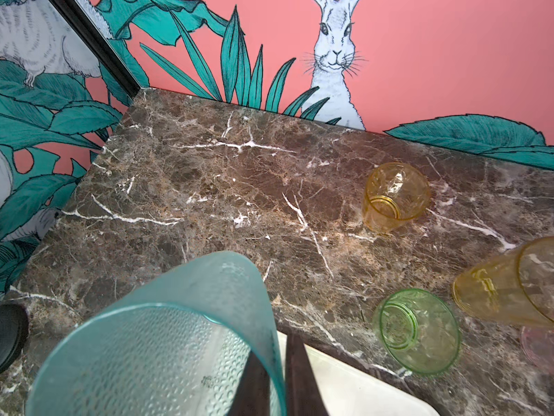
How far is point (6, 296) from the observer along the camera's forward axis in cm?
44.8

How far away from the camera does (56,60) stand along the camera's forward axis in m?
0.483

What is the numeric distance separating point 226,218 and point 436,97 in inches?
15.72

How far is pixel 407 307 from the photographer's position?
34.4 centimetres

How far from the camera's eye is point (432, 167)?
42.1 centimetres

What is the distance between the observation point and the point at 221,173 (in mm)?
480

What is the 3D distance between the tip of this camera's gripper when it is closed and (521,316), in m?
0.291

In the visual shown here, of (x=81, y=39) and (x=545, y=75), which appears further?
(x=81, y=39)

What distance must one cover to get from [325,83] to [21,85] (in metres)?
0.573

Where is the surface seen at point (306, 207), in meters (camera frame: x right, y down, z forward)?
(0.055, -0.001, 0.429)

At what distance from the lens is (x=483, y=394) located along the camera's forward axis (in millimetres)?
302

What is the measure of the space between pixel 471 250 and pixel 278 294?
31.0 centimetres

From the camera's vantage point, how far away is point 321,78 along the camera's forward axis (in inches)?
16.71

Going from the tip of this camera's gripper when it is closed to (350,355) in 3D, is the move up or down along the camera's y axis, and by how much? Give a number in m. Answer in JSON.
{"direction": "down", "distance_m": 0.148}

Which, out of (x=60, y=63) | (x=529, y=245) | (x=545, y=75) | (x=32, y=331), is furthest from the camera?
(x=60, y=63)

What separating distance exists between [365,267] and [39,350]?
583 mm

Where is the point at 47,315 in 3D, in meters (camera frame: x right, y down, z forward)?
(-0.427, 0.187, 0.423)

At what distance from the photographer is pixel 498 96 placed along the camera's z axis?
1.131ft

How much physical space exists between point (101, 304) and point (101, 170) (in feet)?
0.927

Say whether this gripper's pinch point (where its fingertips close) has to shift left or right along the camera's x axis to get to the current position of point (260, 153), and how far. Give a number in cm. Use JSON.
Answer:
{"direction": "left", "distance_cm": 3.4}

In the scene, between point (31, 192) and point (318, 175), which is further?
point (31, 192)

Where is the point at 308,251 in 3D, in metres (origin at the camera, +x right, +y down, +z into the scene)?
(0.053, 0.071, 0.399)

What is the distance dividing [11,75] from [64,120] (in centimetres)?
10.4

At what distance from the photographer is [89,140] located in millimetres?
580

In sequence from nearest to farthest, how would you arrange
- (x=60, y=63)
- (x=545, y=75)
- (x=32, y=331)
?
(x=545, y=75) → (x=32, y=331) → (x=60, y=63)

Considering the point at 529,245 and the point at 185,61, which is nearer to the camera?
the point at 529,245

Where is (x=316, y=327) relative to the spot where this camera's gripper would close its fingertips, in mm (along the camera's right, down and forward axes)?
(61, 118, 263)
